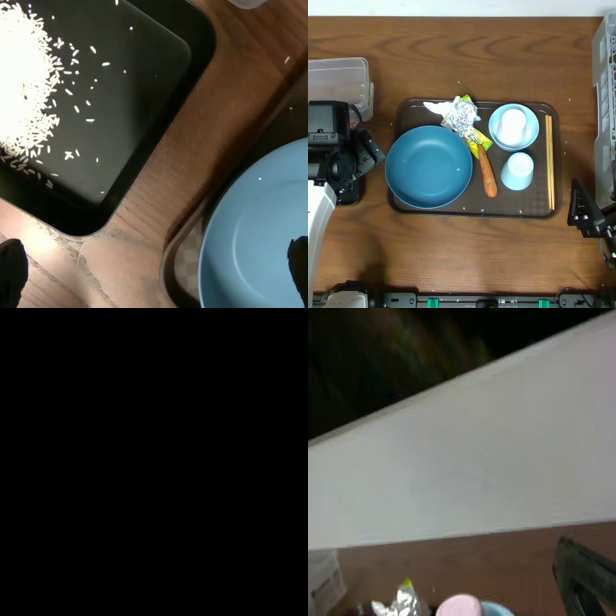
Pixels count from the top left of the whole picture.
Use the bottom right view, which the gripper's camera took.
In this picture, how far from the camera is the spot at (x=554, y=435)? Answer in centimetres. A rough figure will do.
59 cm.
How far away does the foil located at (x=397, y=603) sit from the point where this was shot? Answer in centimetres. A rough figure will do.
Looks like 42 cm.
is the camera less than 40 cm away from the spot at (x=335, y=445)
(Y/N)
N
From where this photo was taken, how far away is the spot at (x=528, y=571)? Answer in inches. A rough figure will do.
Its depth is about 20 in.
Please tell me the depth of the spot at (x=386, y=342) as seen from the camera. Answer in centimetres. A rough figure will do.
It's about 69 cm away.
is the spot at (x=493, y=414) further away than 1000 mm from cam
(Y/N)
N
